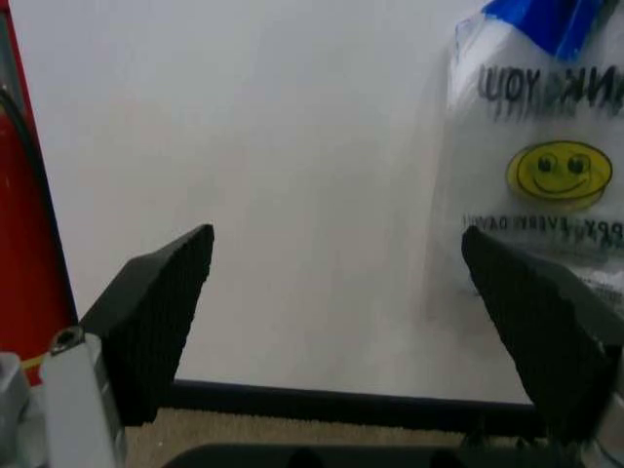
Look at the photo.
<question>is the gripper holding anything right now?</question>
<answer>no, its fingers are open with nothing between them.</answer>
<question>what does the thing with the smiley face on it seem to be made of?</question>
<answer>it looks like thin, see-through plastic.</answer>
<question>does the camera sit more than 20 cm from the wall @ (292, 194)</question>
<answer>yes</answer>
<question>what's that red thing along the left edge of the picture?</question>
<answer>it looks like a fire extinguisher, though only part of it is in view.</answer>
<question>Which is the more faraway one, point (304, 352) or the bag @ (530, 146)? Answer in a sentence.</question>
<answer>Point (304, 352) is farther.</answer>
